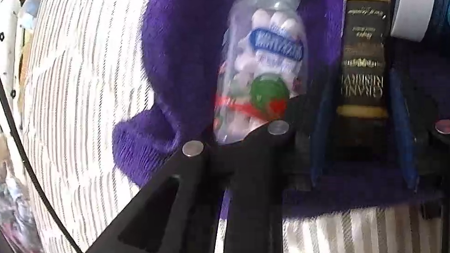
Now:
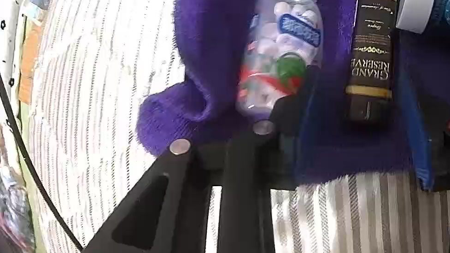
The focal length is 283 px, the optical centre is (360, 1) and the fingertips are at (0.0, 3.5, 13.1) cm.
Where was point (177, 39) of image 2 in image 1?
[144, 59]
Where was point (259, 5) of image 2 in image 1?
[232, 17]
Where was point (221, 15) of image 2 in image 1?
[192, 30]
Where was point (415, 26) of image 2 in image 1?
[413, 33]
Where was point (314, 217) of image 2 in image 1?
[305, 246]
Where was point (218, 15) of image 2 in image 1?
[189, 30]
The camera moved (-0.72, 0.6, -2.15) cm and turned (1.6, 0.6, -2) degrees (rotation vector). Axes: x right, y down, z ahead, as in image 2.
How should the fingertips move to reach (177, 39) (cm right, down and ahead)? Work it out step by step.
Match in image 1: (144, 59)
Lens distortion: too large to triangulate
Depth by eye ≈ 11.1 cm
Right of the camera ≈ -8.5 cm
Down from the camera ≈ 1.8 cm
From the fingertips = (right, down, depth) - fingertips = (-8.5, 1.8, 11.1) - (0.0, 3.5, 13.1) = (-8.5, -1.7, -2.0) cm
Would the fingertips close on that exact spot? no
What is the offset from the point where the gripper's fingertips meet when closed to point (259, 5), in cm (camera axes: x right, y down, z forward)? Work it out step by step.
Match in image 1: (232, 17)
Lens distortion: too large to triangulate
Depth by eye ≈ 13.1 cm
Right of the camera ≈ -4.9 cm
Down from the camera ≈ 0.2 cm
From the fingertips = (right, down, depth) - fingertips = (-4.9, 0.2, 13.1) - (0.0, 3.5, 13.1) = (-4.9, -3.3, 0.0) cm
Would the fingertips close on that exact spot? no
